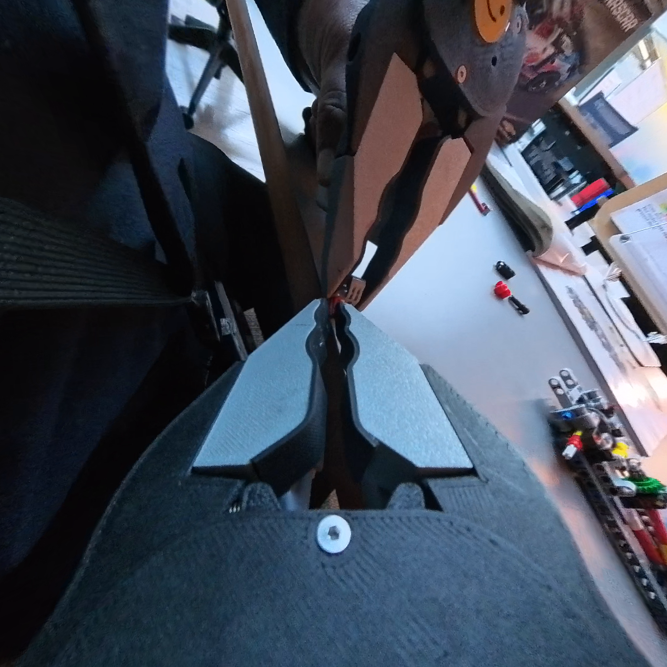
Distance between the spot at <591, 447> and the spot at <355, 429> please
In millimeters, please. Around 236 mm, point to point.
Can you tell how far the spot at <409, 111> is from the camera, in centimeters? The depth is 12.6 cm.
